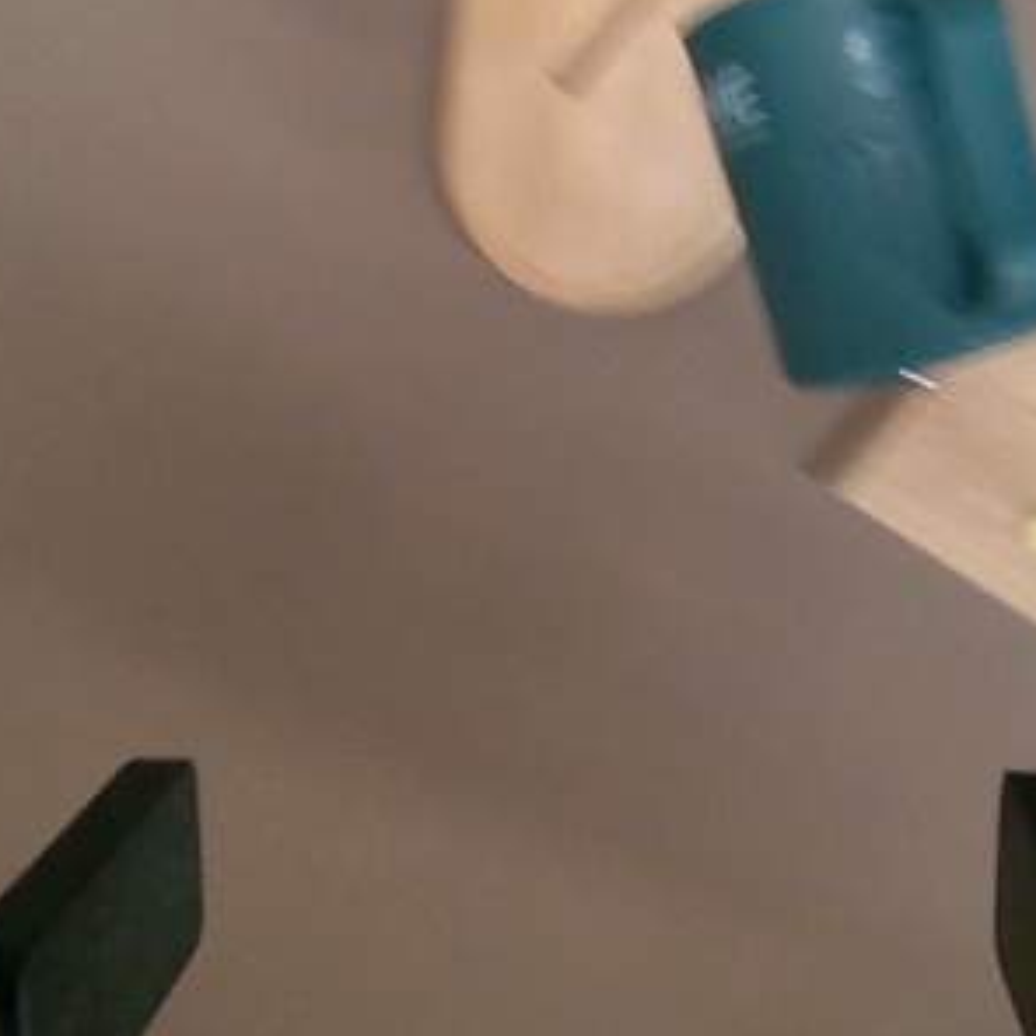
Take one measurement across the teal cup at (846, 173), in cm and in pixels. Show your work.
True size ≈ 7.2 cm
Endpoints: (737, 205), (1026, 121)
Apparent size = √((1026 - 737)² + (205 - 121)²) = 301 px
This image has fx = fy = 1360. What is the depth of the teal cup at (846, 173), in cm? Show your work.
Depth = focal length × true size / apparent size = 1360 × 7.2 / 301 = 32.5 cm
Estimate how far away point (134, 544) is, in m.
0.578
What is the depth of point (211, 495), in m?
0.580
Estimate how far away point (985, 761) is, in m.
0.750
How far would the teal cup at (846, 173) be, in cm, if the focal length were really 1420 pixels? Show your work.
Depth = focal length × true size / apparent size = 1420 × 7.2 / 301 = 34.0 cm
